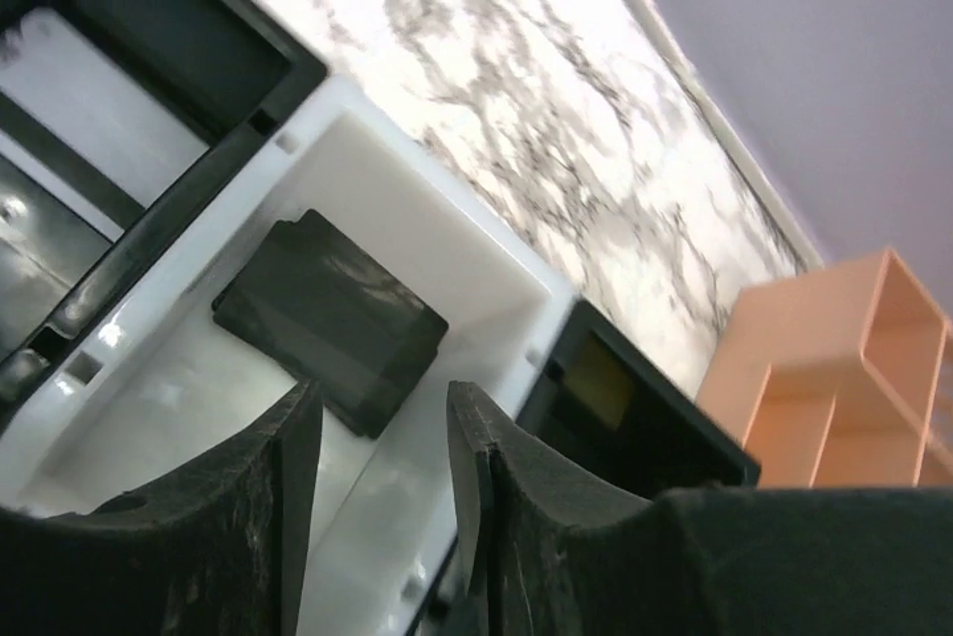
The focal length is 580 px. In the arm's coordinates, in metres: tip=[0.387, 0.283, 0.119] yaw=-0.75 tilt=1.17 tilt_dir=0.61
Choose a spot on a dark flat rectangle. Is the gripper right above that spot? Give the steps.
Dark flat rectangle: at (330, 319)
Going straight down, the gripper lands at: (283, 421)
Gap right in the picture ≈ 0.017 m
Gap up in the picture ≈ 0.043 m
Picture right, in the arm's axes = (cos(yaw), sin(yaw)) = (cos(-0.75), sin(-0.75)) = (0.732, -0.682)
Picture up, in the arm's axes = (-sin(yaw), cos(yaw)) = (0.682, 0.732)
Move = gap right × picture right + gap up × picture up = 0.017 × (0.732, -0.682) + 0.043 × (0.682, 0.732) = (0.042, 0.020) m
Goal = tip + move = (0.387, 0.283) + (0.042, 0.020) = (0.429, 0.303) m
Length of the move = √(0.042² + 0.020²) = 0.047 m
Lined up (within 0.02 m)? 0.047 ≥ 0.02, so no
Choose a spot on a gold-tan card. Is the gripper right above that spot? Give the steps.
Gold-tan card: at (600, 379)
Going straight down, the gripper lands at: (283, 421)
Gap right in the picture ≈ 0.117 m
Gap up in the picture ≈ 0.016 m
Picture right, in the arm's axes = (cos(yaw), sin(yaw)) = (cos(-0.75), sin(-0.75)) = (0.732, -0.682)
Picture up, in the arm's axes = (-sin(yaw), cos(yaw)) = (0.682, 0.732)
Move = gap right × picture right + gap up × picture up = 0.117 × (0.732, -0.682) + 0.016 × (0.682, 0.732) = (0.097, -0.068) m
Goal = tip + move = (0.387, 0.283) + (0.097, -0.068) = (0.484, 0.215) m
Length of the move = √(0.097² + (-0.068)²) = 0.118 m
Lined up (within 0.02 m)? 0.118 ≥ 0.02, so no
